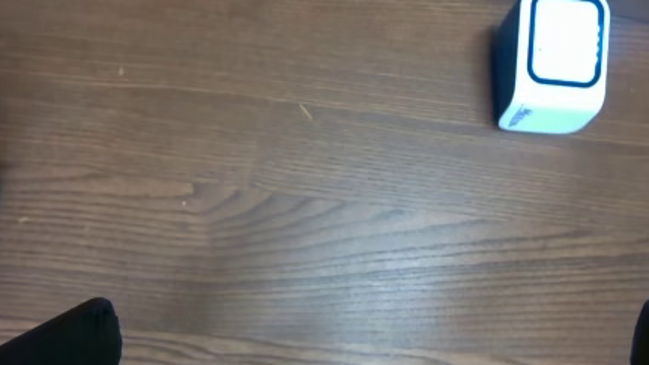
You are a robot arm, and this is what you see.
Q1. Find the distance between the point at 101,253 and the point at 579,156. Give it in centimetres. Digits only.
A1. 45

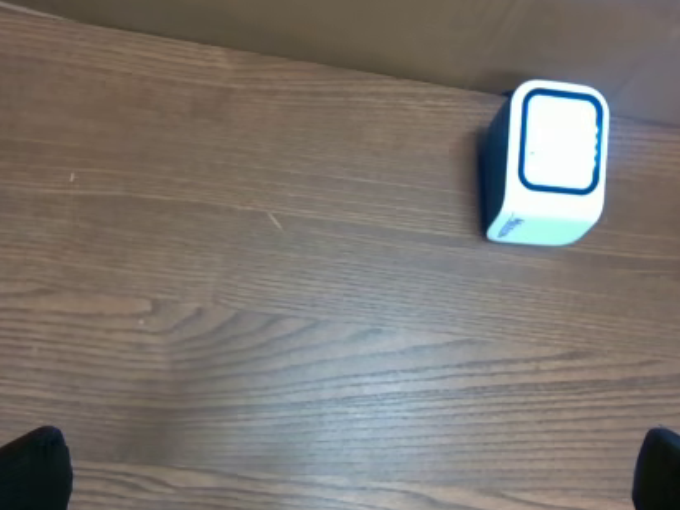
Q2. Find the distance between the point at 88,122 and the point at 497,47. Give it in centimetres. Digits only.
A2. 38

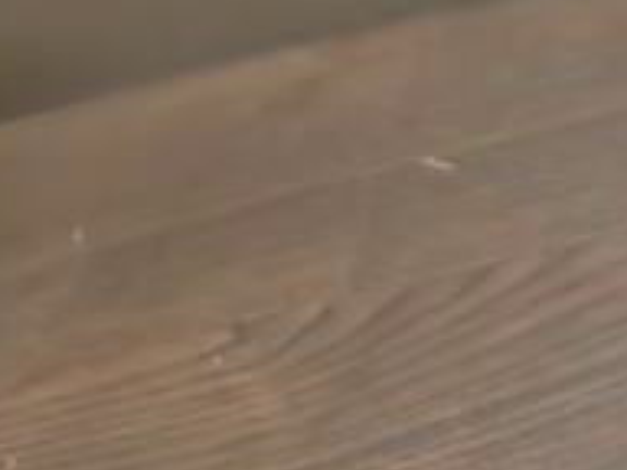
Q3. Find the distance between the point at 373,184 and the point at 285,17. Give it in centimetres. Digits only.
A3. 19

